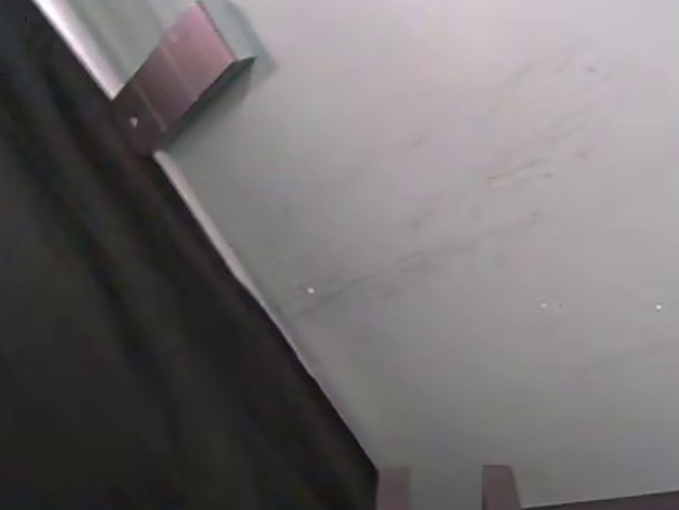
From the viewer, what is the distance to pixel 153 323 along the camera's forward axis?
37.48 inches

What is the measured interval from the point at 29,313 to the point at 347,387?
0.441 meters

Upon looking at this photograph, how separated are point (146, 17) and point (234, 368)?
50.2 centimetres

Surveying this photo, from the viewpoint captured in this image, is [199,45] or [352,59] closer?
[352,59]

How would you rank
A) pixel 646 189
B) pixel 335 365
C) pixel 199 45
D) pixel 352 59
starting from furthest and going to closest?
pixel 335 365 → pixel 199 45 → pixel 352 59 → pixel 646 189

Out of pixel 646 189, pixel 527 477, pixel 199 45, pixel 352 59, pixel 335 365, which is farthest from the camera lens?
pixel 335 365

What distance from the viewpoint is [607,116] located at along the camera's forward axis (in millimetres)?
608

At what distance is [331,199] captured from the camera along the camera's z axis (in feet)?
2.776

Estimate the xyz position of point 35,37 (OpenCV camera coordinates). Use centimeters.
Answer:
(-41.2, -29.8, 93.1)

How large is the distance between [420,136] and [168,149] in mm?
415

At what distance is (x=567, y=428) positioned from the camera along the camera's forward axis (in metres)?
0.801

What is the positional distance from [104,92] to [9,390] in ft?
1.366

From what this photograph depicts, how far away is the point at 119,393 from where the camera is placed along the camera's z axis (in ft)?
3.035

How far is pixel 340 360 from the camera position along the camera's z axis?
97.4 cm

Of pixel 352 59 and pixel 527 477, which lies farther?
pixel 527 477

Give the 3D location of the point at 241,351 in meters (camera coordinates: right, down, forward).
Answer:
(-0.143, 0.144, 0.999)

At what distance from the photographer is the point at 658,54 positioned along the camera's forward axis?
1.830 feet

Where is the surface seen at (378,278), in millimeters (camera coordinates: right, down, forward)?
(53, 30, 863)

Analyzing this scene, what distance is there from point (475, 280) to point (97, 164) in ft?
1.801

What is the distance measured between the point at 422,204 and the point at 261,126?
0.238 m

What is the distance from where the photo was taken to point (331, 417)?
99.3 centimetres

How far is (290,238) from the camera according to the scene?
0.918 m

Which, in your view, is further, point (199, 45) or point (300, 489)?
point (300, 489)
